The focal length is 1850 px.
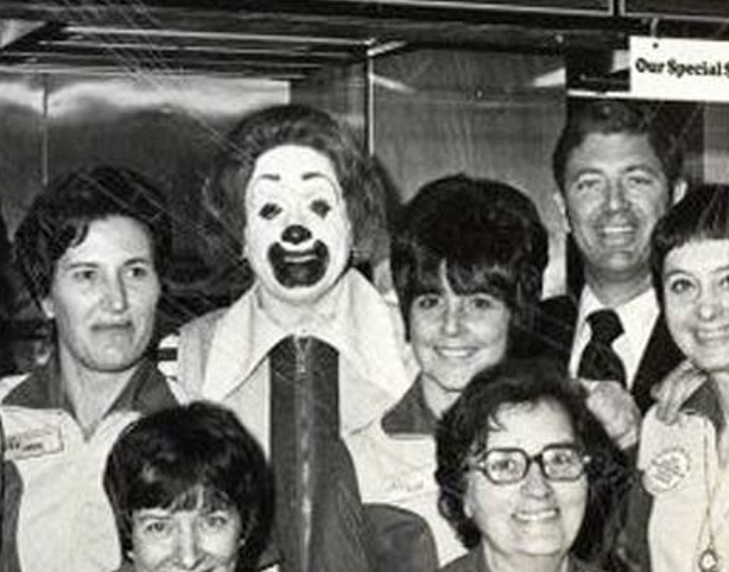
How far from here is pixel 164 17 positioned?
206 cm

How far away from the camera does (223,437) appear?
6.74 feet

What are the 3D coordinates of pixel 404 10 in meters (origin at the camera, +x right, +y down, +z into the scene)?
(0.05, -0.32, 2.16)

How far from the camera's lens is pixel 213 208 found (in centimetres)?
209

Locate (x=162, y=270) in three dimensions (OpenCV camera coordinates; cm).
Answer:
(-23, -2, 206)

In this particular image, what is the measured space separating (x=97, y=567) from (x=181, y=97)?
536mm

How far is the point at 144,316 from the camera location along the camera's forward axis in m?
2.06

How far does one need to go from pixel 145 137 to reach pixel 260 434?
14.2 inches

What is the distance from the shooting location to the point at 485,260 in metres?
2.17

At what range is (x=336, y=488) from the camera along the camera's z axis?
2145 millimetres

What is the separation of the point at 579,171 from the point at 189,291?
0.50 m

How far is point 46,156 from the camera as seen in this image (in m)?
2.05

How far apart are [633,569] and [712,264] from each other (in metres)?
0.38

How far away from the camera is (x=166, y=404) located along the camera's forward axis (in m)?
2.07

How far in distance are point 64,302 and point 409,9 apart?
532mm

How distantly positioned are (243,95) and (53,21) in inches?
9.3

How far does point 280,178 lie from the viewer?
2104 millimetres

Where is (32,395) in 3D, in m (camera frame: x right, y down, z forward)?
(-0.37, 0.12, 2.03)
